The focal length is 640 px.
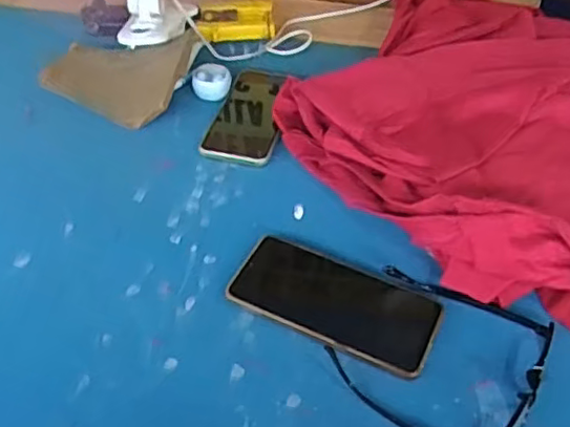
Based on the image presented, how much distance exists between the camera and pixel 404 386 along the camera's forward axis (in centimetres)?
49.7

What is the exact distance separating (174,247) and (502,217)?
291 millimetres

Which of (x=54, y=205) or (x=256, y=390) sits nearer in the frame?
(x=256, y=390)

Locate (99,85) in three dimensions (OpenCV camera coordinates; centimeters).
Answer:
(-21.2, -14.6, 73.4)

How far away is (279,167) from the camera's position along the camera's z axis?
67.1cm

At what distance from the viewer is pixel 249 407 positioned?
486 mm

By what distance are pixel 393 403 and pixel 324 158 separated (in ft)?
0.856

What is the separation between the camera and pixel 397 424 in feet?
1.552

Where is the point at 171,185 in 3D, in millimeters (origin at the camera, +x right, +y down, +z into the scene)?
(-115, -29, 654)

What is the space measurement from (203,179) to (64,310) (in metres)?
0.190

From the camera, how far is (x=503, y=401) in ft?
1.608

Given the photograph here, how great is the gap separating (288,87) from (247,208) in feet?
0.516

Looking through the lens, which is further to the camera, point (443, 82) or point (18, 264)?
point (443, 82)

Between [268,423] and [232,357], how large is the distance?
0.208 ft

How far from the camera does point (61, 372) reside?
50.8 cm

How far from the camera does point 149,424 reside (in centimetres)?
47.7

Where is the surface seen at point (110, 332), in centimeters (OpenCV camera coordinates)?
(-14.4, 9.8, 53.4)

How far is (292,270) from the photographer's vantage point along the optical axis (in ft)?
1.845

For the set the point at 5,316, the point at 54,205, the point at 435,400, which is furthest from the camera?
the point at 54,205

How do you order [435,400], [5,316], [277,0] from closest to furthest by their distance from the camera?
[435,400]
[5,316]
[277,0]

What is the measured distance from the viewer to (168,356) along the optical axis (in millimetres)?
516

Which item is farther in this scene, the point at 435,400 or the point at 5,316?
the point at 5,316

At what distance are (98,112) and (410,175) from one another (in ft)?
1.158
